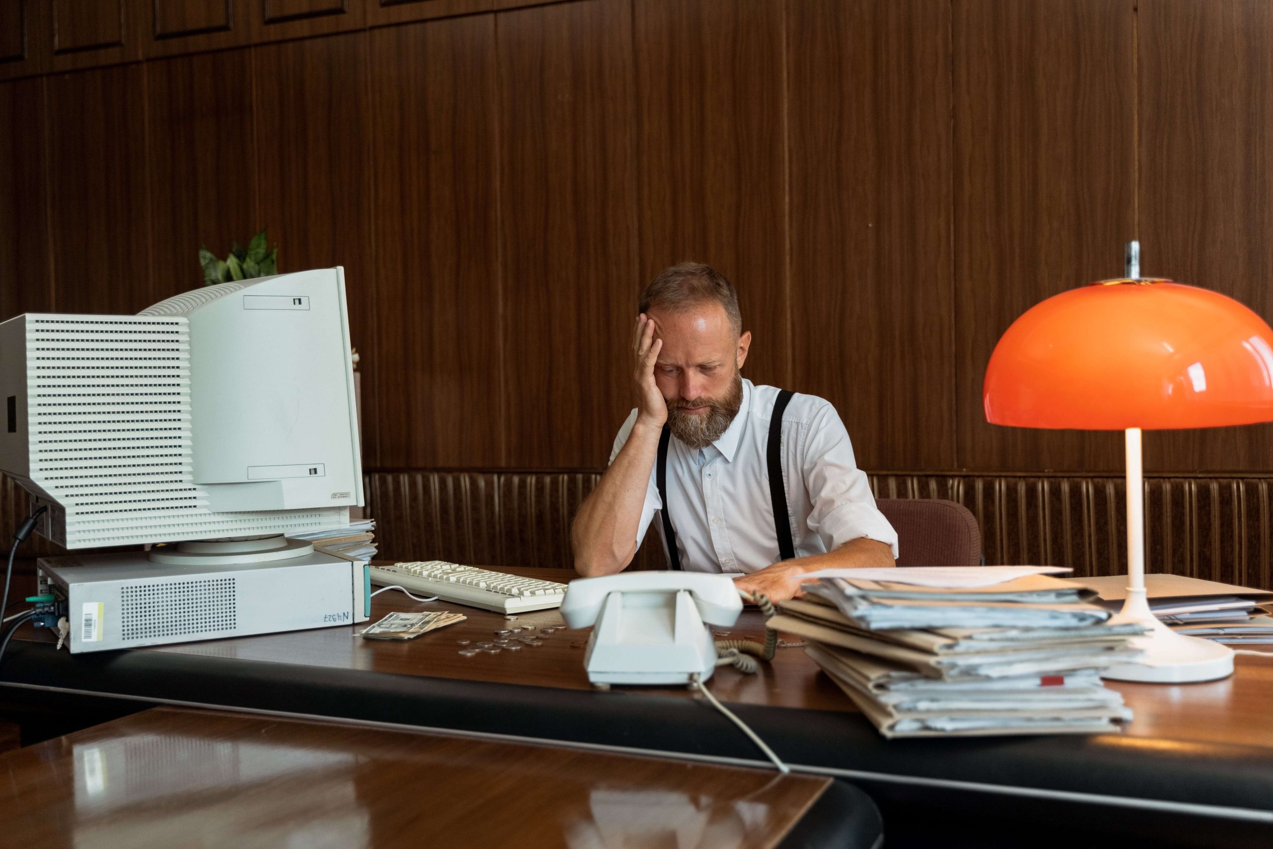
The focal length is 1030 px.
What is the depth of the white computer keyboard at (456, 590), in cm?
195.1
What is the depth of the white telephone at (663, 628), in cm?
130.7
